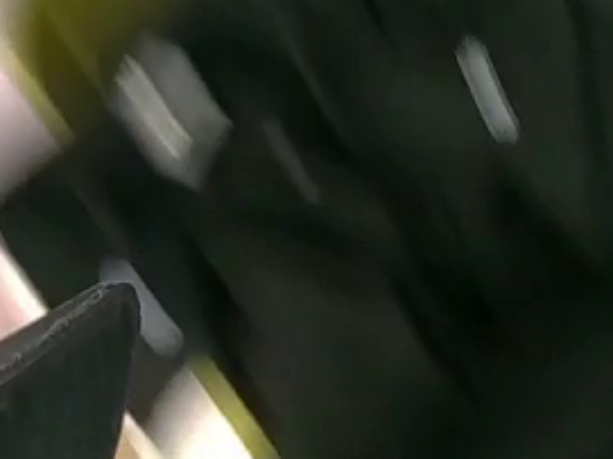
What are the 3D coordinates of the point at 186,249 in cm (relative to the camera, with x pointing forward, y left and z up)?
(33.8, 4.4, -0.7)

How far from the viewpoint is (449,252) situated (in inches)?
12.75

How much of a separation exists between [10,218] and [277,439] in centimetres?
14.3

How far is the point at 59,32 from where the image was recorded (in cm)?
41.8

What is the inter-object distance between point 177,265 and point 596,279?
0.498 ft

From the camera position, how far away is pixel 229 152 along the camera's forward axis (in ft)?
1.172

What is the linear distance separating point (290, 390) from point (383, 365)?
1.27 inches

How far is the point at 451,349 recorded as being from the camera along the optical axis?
0.310 meters

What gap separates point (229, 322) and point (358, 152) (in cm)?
8.2

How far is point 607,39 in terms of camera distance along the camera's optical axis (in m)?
0.325

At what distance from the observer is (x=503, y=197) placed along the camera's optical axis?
320 mm

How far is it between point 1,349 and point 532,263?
22.9cm

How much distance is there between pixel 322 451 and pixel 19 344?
189 mm

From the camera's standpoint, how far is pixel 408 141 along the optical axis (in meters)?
0.337

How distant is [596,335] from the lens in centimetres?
29.2

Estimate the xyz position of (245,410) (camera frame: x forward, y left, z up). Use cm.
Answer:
(30.7, 2.0, -6.1)

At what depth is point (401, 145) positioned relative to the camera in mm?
338

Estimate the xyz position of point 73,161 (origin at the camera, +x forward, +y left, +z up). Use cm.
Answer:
(36.1, 9.1, 2.7)
